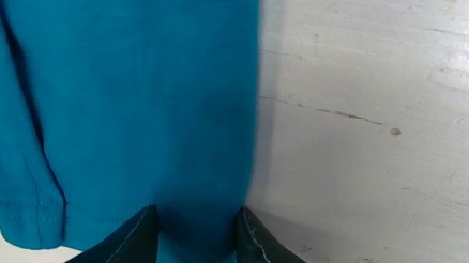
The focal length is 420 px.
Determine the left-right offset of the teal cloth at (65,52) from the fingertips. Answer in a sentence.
It's 4.2 centimetres left.
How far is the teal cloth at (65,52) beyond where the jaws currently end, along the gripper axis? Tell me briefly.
3.3 centimetres along the approach axis.
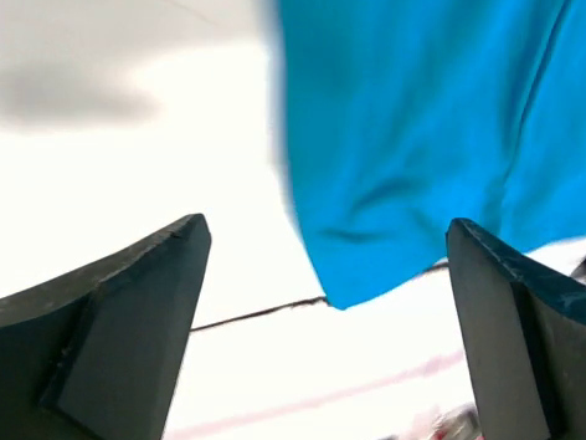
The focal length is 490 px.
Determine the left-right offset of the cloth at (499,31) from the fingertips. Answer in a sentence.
It's 6.4 centimetres right.
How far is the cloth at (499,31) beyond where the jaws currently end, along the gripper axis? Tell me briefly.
7.7 centimetres along the approach axis.
